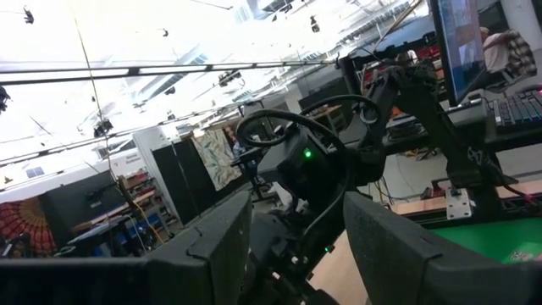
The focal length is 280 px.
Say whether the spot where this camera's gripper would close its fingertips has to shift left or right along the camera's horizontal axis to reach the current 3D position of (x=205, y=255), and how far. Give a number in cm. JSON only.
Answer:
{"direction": "left", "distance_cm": 2.5}

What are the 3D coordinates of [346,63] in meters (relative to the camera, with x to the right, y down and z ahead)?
(0.313, -0.392, 1.168)

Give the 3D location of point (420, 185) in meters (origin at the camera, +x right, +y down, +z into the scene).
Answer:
(1.510, 0.318, 2.801)

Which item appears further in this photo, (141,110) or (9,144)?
(141,110)

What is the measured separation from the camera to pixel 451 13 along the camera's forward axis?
918mm

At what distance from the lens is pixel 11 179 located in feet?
11.86

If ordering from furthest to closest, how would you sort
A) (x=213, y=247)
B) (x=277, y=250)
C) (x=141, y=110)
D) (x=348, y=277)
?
(x=141, y=110)
(x=348, y=277)
(x=277, y=250)
(x=213, y=247)

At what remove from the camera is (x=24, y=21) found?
112.71 inches

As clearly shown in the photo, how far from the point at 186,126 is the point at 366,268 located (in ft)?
18.87

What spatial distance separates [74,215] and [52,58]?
1.99 meters

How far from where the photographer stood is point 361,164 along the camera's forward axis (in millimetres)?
332

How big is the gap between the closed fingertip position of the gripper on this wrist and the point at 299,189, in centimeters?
19.6

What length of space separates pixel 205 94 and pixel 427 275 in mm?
5734

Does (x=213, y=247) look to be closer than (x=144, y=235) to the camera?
Yes

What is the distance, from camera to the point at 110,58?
3.66 m

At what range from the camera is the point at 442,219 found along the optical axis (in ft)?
2.21

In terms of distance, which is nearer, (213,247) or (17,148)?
(213,247)

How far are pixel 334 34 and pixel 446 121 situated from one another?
5200 millimetres

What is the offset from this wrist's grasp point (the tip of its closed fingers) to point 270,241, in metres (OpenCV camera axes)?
(-0.013, 0.066, 0.162)

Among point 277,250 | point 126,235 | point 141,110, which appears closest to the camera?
point 277,250

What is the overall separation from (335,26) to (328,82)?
1038 mm

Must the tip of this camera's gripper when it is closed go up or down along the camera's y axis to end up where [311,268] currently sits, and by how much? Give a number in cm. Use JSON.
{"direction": "down", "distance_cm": 10.8}

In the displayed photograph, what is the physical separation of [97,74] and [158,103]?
5.314 ft

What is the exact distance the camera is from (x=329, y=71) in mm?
5546

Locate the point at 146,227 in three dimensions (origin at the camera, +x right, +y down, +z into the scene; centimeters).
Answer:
(-151.1, 86.0, 323.9)

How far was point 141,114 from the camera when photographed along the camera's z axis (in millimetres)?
4986

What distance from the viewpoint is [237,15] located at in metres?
4.25
